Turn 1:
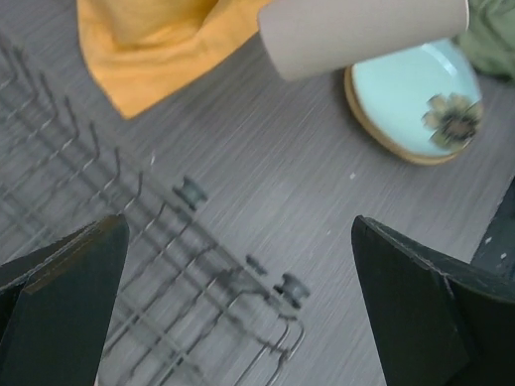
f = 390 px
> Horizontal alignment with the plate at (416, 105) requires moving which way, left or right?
Right.
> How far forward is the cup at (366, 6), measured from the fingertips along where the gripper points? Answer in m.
Approx. 0.159 m.
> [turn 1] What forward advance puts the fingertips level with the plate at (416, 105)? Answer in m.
Approx. 0.321 m.
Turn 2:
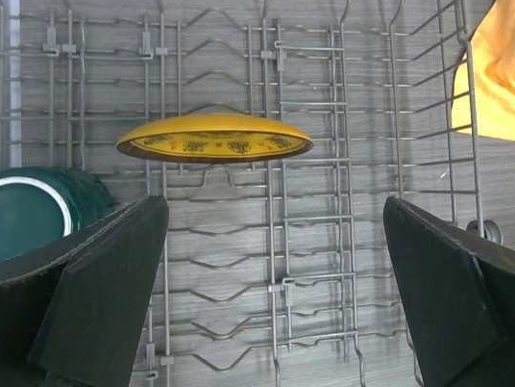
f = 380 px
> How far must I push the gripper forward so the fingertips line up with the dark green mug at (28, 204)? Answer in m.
Approx. 0.057 m.
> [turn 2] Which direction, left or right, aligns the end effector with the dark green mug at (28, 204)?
Left.
